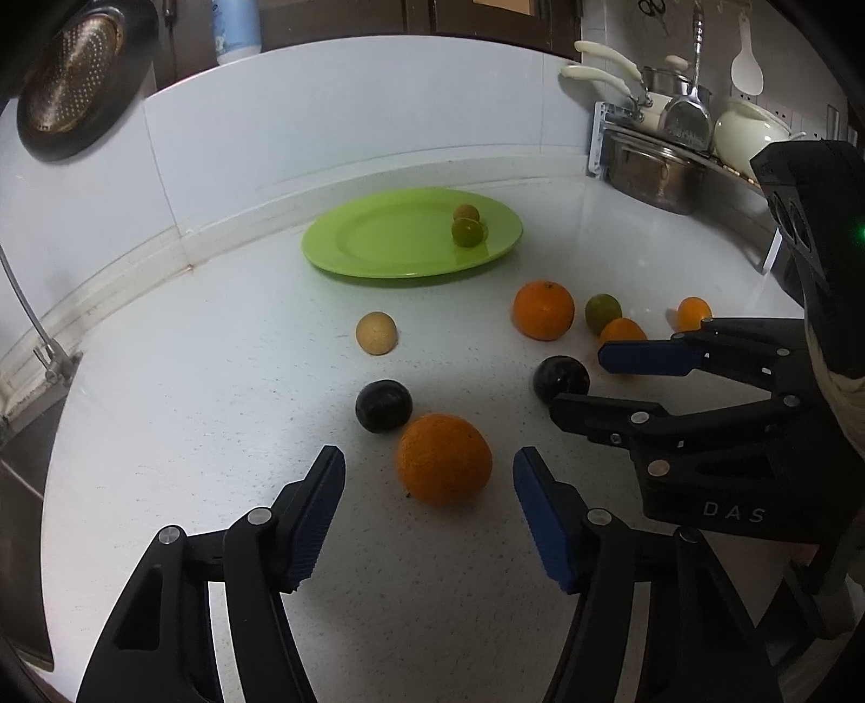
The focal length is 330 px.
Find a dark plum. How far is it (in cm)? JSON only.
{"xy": [383, 406], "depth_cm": 15.4}
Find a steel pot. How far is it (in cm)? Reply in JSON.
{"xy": [647, 172], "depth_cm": 39.7}
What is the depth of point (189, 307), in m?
0.268
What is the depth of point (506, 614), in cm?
10.3
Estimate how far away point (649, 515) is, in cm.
7.3
